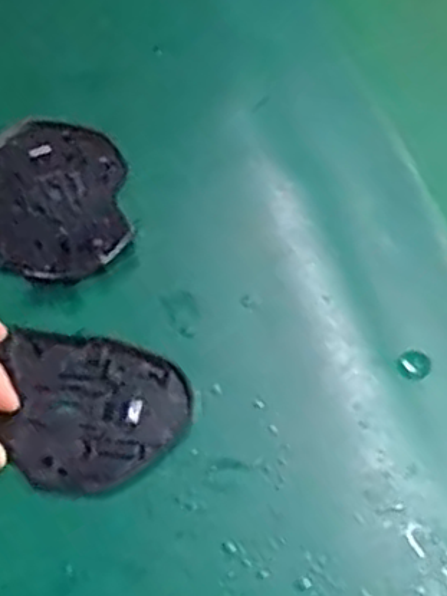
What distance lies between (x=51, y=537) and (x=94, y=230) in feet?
0.515

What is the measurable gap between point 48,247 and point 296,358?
0.135 m

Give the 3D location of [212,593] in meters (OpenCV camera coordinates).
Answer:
(-0.004, 0.113, 0.358)

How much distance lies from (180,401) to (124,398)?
0.025 metres

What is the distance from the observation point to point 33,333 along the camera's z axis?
0.444 m

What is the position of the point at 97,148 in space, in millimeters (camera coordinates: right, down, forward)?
(-65, -76, 504)

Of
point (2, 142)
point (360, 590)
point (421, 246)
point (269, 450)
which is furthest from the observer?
point (2, 142)

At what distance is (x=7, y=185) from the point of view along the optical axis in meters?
0.496

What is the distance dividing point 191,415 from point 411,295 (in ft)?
0.384

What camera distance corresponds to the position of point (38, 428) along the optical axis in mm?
409

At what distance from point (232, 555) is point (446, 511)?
0.283 ft

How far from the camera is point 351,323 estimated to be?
0.431 meters

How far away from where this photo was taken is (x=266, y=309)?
0.438 m

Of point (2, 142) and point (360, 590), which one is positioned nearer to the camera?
point (360, 590)

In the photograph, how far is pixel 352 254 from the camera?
0.457 m

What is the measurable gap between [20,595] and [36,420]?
0.258 feet

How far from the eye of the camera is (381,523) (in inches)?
14.61

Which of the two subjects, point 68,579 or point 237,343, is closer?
point 68,579

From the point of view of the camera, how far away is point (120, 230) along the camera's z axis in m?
0.466

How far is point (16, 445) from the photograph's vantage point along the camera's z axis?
0.399m

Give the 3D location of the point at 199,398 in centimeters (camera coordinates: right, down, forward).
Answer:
(-1.0, 4.3, 40.6)

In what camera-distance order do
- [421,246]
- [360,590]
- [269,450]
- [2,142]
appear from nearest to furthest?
[360,590]
[269,450]
[421,246]
[2,142]
